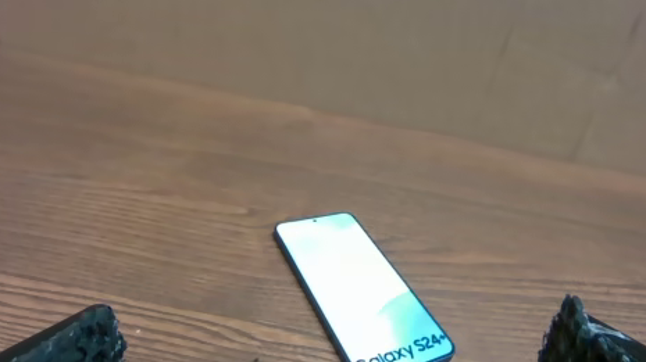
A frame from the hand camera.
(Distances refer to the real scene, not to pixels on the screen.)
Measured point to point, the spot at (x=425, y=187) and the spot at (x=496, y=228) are 8.4 centimetres apart.
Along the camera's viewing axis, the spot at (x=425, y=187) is 48.1 centimetres out.
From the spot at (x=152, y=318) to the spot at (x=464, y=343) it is 20.9 centimetres.
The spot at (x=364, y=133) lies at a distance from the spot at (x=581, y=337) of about 49.6 centimetres.
